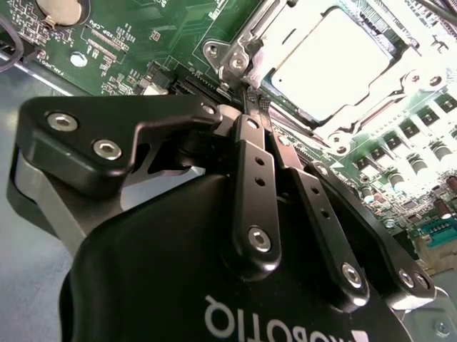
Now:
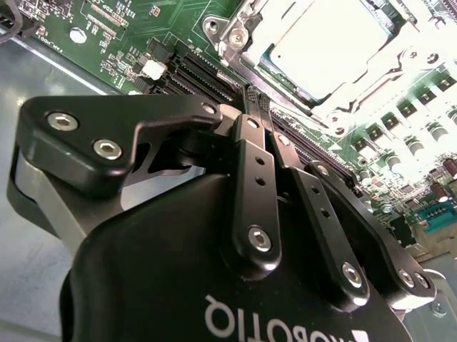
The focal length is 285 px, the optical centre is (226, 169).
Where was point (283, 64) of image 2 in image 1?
[285, 88]
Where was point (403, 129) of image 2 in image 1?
[405, 148]
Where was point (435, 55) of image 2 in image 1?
[438, 77]
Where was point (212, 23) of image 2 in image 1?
[212, 46]
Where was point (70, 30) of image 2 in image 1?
[70, 55]
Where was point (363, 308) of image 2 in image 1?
on the gripper
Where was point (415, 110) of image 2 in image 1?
[417, 130]
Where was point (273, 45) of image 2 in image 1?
[274, 69]
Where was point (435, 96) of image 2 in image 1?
[438, 117]
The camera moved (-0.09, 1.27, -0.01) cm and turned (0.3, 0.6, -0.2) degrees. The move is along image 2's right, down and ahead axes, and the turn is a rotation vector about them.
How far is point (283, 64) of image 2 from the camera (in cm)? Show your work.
In image 1: (285, 88)
Lens distortion: small
Without the rotation = (285, 88) rotated by (-0.3, -0.6, 0.2) degrees = (282, 90)
Shift in y = 90 - 64 = 26 px
Pixels from centre = 90 - 169 = -79 px
Depth = (focal length * move down - pixels from centre * move ahead) / shift = (285 * 1.27 - (-79) * (-0.01)) / 26 = (361.95 - 0.79) / 26 = 361.16 / 26 = 13.9 cm
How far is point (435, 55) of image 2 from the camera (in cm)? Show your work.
In image 1: (438, 77)
Lens distortion: small
Without the rotation = (438, 77) rotated by (-0.3, -0.6, 0.2) degrees = (433, 80)
Shift in y = 80 - 55 = 25 px
Pixels from centre = 80 - 169 = -89 px
Depth = (focal length * move down - pixels from centre * move ahead) / shift = (285 * 1.27 - (-89) * (-0.01)) / 25 = (361.95 - 0.89) / 25 = 361.06 / 25 = 14.4 cm
